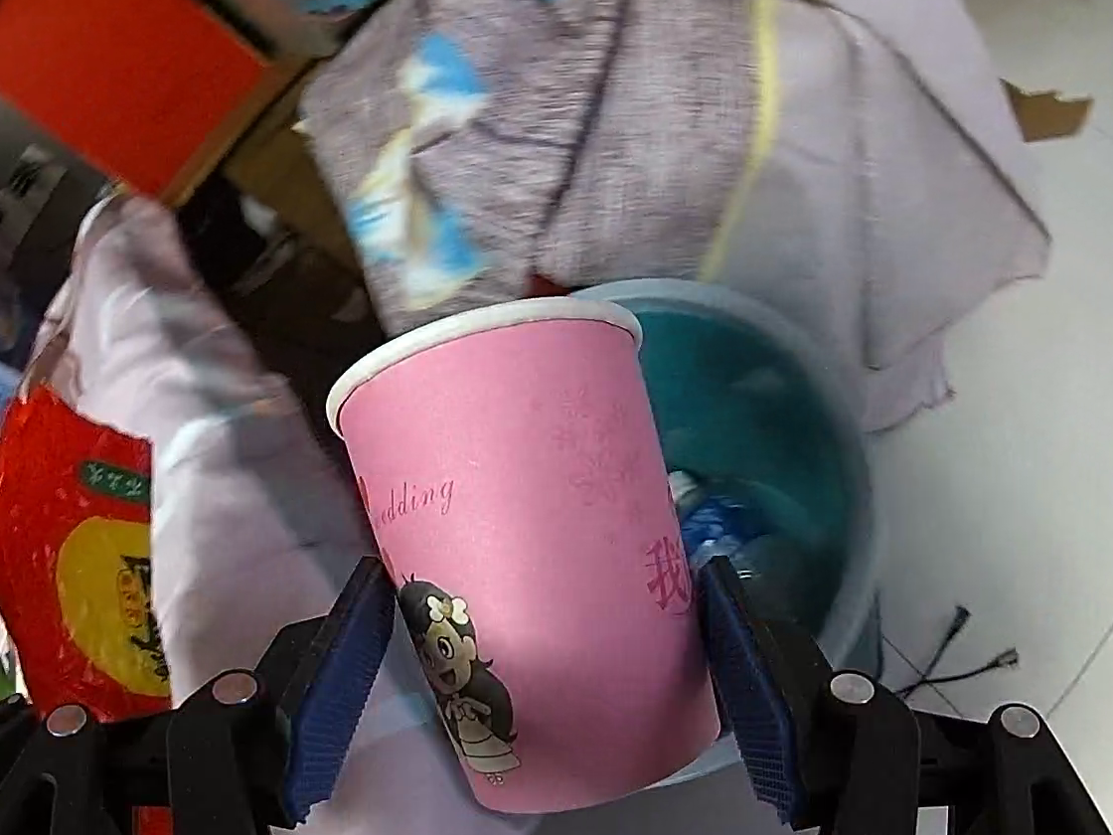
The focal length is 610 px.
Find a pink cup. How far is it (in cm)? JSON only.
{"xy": [502, 442], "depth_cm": 9.6}
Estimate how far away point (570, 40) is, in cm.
29.1
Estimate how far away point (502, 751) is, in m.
0.093
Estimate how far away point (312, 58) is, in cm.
49.3
